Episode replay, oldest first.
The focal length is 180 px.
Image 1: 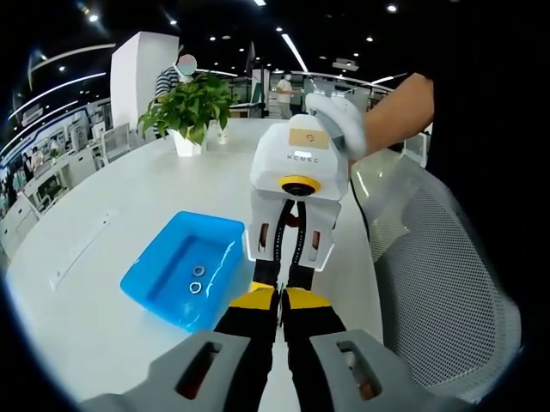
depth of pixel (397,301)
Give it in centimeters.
Looks like 20.1 cm.
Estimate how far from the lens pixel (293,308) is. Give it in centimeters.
Somewhere near 8.1 cm.
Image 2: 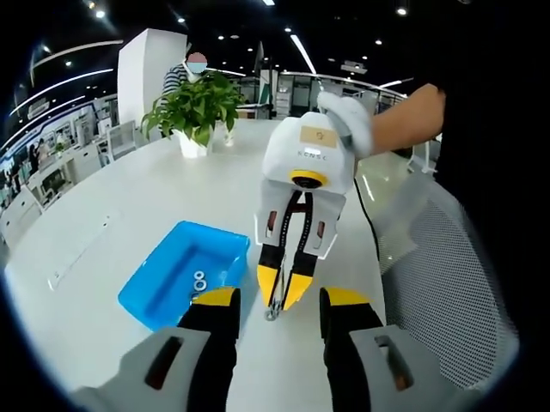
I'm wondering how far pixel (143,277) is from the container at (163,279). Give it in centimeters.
approx 3.8 cm
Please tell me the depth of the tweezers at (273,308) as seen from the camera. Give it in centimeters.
It's roughly 17.4 cm from the lens.
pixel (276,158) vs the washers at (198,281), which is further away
That's the washers at (198,281).
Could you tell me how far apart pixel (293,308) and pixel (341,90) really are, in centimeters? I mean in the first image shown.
My estimate is 655.9 cm.
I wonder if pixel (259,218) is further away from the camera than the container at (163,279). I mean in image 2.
No.
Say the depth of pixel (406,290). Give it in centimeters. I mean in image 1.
Depth: 19.6 cm.
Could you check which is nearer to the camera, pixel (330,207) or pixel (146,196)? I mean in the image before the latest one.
Pixel (330,207) is closest.
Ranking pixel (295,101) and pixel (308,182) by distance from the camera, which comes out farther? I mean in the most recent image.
Pixel (295,101) sits farther back.
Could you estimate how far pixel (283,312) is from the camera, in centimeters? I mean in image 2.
It's roughly 20.4 cm from the lens.
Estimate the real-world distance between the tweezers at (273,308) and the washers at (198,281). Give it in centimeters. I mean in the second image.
Estimated: 12.0 cm.
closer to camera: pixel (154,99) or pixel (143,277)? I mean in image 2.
Pixel (143,277) sits closer.
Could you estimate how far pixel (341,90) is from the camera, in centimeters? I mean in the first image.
Pixel (341,90) sits about 489.1 cm away.
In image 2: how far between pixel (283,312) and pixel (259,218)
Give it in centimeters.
About 12.9 cm apart.
